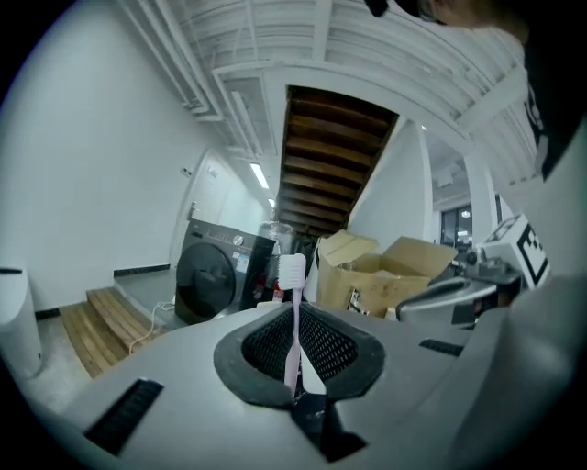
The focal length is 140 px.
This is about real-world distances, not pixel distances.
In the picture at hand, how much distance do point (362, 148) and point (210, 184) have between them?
2554 mm

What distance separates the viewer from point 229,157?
2580mm

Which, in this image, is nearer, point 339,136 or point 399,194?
point 399,194

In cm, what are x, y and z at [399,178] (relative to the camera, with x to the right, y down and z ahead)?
(112.8, -60.3, 122.7)

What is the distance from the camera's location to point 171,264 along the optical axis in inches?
67.18

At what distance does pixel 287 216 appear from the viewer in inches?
104.78

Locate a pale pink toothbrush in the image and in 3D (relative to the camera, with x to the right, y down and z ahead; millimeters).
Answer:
(293, 304), at (0, 55, 102)

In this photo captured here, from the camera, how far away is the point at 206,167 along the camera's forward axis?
2.037m

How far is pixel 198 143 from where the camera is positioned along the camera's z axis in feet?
5.485

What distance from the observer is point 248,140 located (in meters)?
1.944

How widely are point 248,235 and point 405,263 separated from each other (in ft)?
3.512

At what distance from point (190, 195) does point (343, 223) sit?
2.660 m

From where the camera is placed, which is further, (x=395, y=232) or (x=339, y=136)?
(x=339, y=136)

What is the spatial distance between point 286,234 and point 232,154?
2.143m

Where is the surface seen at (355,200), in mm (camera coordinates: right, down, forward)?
(958, -534, 2050)

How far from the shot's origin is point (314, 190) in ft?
7.194

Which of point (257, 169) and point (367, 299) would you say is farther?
point (257, 169)

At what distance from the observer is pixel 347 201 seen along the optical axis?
2.214 metres
